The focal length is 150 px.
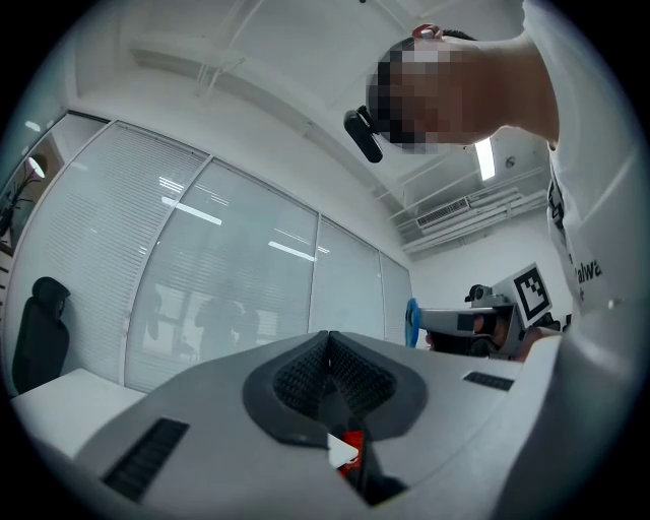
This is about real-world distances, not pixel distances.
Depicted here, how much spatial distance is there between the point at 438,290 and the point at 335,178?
2373mm

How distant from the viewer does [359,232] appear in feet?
5.944

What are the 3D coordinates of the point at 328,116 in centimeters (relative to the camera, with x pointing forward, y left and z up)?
(135.9, -1.7, 158.3)

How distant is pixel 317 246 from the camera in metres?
1.313

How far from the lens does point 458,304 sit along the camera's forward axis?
1.900 meters

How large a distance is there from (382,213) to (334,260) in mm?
1629

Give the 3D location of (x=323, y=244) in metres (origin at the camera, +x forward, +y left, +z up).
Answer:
(1.367, 0.031, 0.118)

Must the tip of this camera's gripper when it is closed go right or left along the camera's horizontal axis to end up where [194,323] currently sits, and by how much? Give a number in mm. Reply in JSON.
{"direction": "left", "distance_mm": 681}

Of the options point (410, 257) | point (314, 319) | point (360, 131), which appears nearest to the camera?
point (360, 131)

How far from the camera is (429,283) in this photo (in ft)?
7.676

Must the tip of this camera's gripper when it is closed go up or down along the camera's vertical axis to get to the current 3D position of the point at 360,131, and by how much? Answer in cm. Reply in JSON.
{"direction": "up", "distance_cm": 23.2}

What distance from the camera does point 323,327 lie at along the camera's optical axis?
43.03 inches

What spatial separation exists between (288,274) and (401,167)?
2.209 metres

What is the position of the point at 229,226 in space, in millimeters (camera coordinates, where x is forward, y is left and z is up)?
(867, 620, 193)

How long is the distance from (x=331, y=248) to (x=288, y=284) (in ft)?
1.852

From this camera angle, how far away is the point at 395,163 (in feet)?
6.297

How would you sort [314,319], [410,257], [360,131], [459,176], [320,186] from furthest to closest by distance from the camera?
[410,257] → [459,176] → [320,186] → [314,319] → [360,131]

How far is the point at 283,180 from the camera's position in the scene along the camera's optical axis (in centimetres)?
126.7

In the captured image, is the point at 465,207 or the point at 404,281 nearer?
the point at 465,207

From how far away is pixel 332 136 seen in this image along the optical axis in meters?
1.564

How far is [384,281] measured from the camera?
6.167 feet

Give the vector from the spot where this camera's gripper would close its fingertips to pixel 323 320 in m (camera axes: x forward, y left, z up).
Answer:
(1.003, 0.035, -0.426)

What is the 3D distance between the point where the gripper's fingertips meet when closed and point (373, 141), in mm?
255

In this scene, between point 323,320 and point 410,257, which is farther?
point 410,257

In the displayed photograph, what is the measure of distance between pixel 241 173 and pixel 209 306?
0.967 metres

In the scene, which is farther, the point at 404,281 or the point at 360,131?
the point at 404,281

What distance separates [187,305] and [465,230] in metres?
3.193
